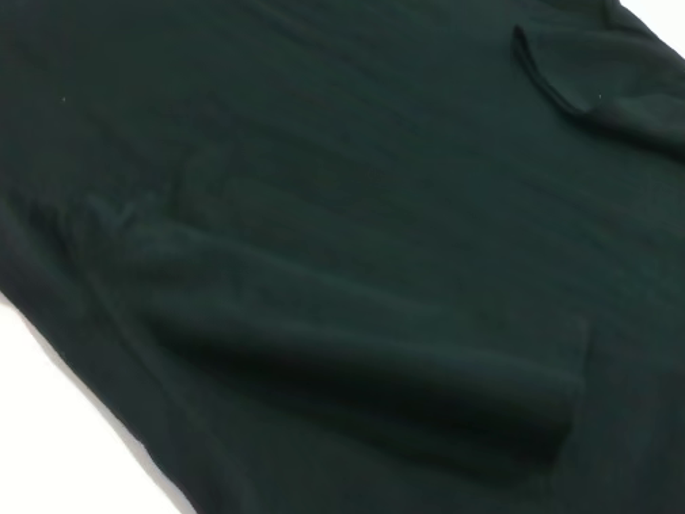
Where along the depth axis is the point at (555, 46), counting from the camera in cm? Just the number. 52.2
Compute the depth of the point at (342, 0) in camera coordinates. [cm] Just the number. 51.7
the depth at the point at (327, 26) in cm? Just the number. 48.8
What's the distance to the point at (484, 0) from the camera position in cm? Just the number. 55.8
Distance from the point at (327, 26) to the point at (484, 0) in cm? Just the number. 13.1
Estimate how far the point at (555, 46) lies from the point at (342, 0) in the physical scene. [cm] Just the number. 13.7
